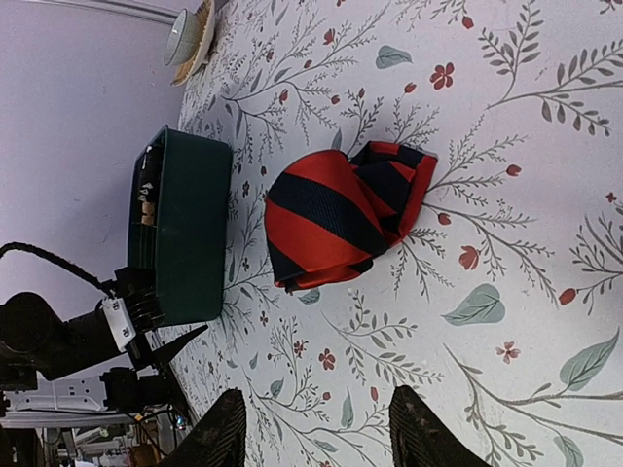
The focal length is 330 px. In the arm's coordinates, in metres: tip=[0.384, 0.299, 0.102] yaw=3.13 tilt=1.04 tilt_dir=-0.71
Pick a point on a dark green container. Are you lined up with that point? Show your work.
Dark green container: at (182, 247)
Spot straight below the gripper: (461, 349)
Error right in the image ≈ -0.282 m
Error up in the image ≈ 0.074 m
Image right, in the arm's axes = (cos(yaw), sin(yaw)) = (cos(3.13), sin(3.13)) = (-1.000, 0.012)
Image up, in the arm's axes = (-sin(yaw), cos(yaw)) = (-0.012, -1.000)
Move = error right * image right + error up * image up = -0.282 * (-1.000, 0.012) + 0.074 * (-0.012, -1.000) = (0.281, -0.077) m
Target = tip + move = (0.384, 0.299) + (0.281, -0.077) = (0.665, 0.222) m
Length of the move = sqrt(0.281^2 + (-0.077)^2) = 0.291 m
Lined up (within 0.02 m)? 0.291 >= 0.02, so no
